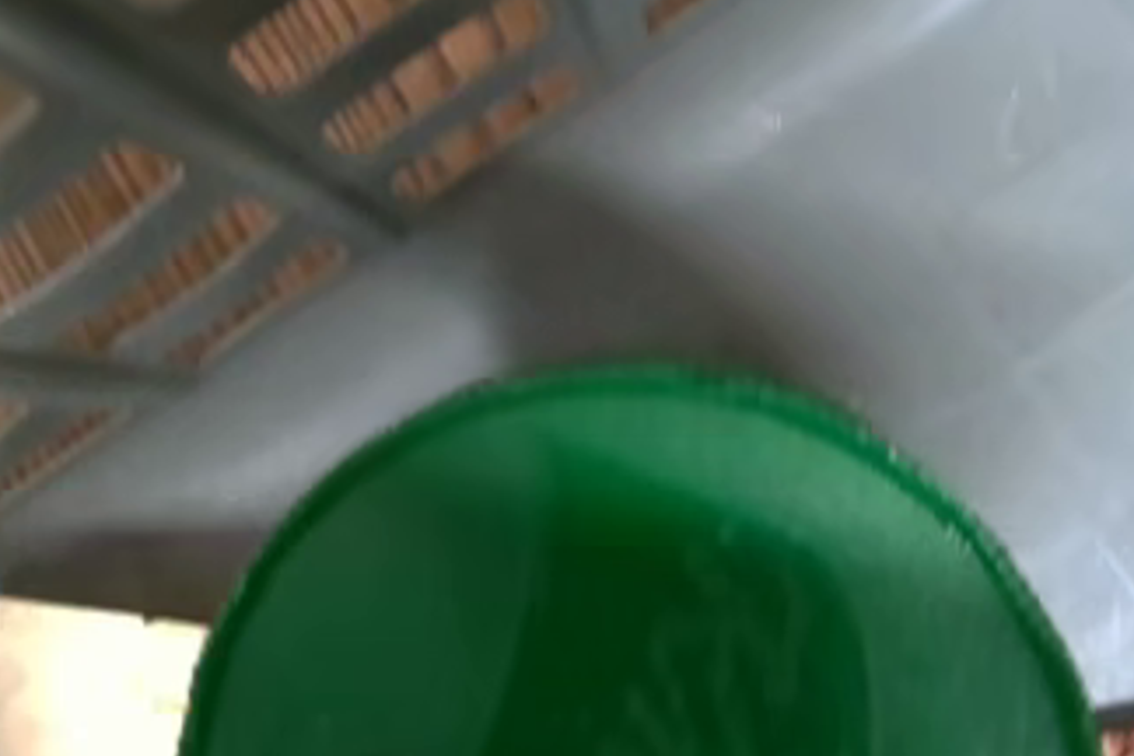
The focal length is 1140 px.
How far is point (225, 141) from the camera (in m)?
0.11
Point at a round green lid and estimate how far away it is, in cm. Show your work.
Location: (642, 705)
Edge pixels: (201, 666), (1069, 666)
Size in pixels = 1069 - 201 = 868 px
Physical size ≈ 6.2 cm
Distance = focal length × physical size / size in pixels = 1140 × 6.2 / 868 = 8.1 cm
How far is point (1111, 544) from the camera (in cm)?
15.5
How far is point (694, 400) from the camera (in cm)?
7.9
